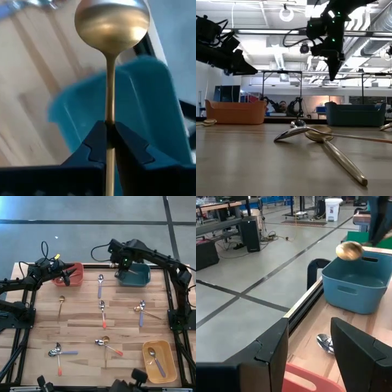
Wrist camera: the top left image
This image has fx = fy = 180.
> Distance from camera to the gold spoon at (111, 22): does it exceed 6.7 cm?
Yes.
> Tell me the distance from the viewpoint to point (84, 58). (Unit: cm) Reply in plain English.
Point (84, 58) lies at roughly 25.2 cm from the camera.
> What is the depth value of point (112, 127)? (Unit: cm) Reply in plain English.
The camera sees point (112, 127) at a depth of 9.6 cm.
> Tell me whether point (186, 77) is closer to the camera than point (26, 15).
No.
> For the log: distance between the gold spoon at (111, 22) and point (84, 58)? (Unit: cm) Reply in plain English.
Taking depth into account, the gold spoon at (111, 22) and point (84, 58) are 16.4 cm apart.
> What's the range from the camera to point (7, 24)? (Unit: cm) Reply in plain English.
Point (7, 24) has a depth from the camera of 22.1 cm.
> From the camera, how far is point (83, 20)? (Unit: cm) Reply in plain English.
Point (83, 20) sits 9.6 cm from the camera.
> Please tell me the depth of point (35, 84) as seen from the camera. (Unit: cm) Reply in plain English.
The camera depth at point (35, 84) is 24.5 cm.
